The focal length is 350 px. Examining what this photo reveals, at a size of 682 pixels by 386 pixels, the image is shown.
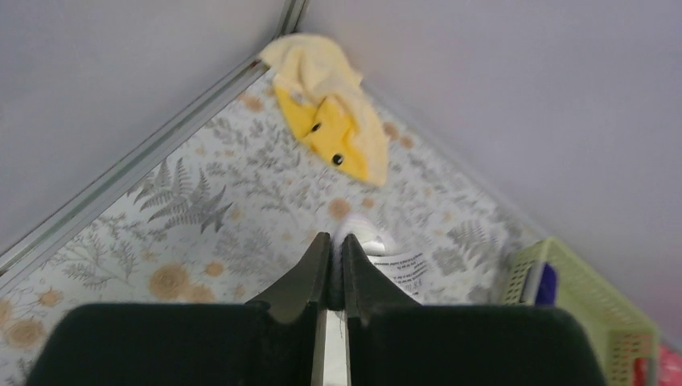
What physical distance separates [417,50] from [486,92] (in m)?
0.14

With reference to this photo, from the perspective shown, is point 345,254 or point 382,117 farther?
point 382,117

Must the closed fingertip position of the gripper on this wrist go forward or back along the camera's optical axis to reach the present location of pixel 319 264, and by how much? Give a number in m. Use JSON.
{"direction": "back", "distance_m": 0.043}

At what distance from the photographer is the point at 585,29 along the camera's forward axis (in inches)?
17.61

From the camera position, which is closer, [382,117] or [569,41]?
[569,41]

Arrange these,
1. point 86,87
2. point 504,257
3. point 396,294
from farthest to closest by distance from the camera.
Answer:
1. point 504,257
2. point 86,87
3. point 396,294

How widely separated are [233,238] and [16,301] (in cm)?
23.3

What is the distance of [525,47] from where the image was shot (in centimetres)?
49.8

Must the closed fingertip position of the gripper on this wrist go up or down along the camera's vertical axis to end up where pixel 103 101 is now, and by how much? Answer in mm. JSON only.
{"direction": "up", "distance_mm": 124}

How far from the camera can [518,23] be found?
1.575 ft

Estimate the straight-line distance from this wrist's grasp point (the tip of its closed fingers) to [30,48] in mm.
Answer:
299

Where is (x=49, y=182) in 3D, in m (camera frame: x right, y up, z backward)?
(-0.339, 0.015, -0.395)

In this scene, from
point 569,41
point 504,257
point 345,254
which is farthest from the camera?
point 504,257

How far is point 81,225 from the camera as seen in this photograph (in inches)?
16.29

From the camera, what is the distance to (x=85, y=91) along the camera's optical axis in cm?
34.6

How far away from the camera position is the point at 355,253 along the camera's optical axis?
0.383ft

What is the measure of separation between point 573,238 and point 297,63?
65.3 cm

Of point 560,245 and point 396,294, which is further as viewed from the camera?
point 560,245

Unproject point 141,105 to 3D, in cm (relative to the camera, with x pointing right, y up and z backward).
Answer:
(-26.2, 11.8, -44.7)

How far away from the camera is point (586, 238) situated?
0.69 m

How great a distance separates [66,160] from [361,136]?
416 millimetres

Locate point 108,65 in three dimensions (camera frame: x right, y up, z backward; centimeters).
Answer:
(-23.7, 13.2, -34.7)

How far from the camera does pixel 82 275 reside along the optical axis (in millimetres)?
395

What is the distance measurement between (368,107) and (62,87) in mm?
445

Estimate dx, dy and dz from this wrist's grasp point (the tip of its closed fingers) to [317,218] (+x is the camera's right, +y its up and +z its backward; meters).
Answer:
(-0.037, -0.015, -0.390)

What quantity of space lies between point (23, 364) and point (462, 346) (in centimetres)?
49.0

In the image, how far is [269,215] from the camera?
51.0 cm
